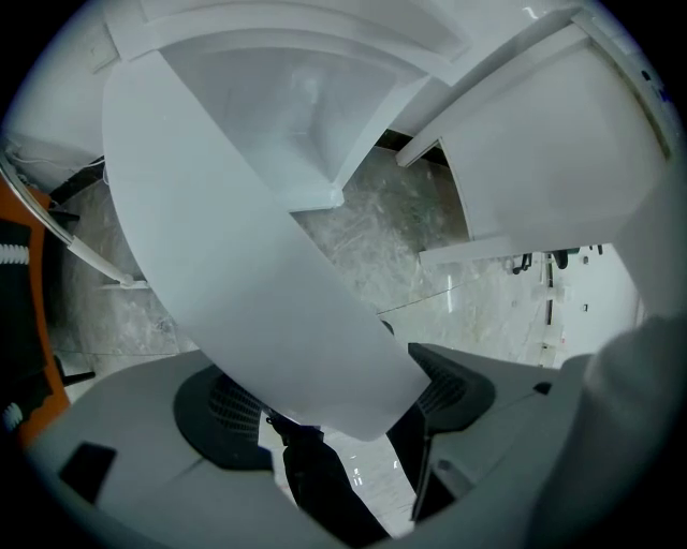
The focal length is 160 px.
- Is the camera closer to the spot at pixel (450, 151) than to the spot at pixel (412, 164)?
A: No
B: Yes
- B
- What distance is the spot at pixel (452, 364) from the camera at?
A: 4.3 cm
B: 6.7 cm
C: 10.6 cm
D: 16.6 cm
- B
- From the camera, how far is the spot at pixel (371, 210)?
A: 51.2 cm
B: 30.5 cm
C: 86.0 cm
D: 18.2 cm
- A
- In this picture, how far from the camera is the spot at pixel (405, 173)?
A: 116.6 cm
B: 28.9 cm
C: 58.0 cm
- C
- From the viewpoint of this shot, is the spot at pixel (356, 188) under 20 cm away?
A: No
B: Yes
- A
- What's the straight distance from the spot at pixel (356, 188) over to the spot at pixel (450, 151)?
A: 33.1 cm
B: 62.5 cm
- A
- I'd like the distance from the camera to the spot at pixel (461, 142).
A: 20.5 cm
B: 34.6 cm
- B
